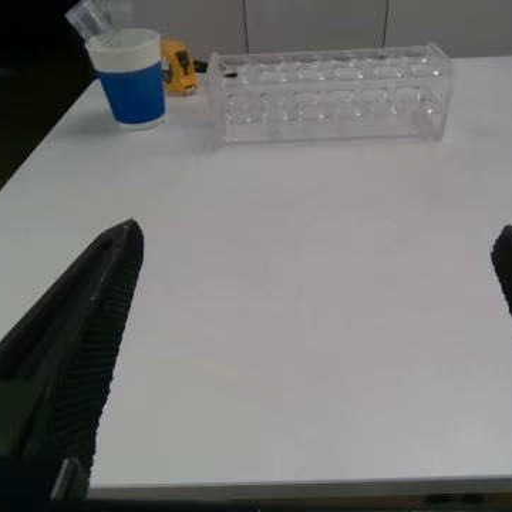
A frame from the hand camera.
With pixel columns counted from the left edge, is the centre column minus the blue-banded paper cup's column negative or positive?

positive

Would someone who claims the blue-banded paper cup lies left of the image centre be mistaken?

no

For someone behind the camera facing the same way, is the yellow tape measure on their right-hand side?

no

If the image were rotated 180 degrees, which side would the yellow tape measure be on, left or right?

right

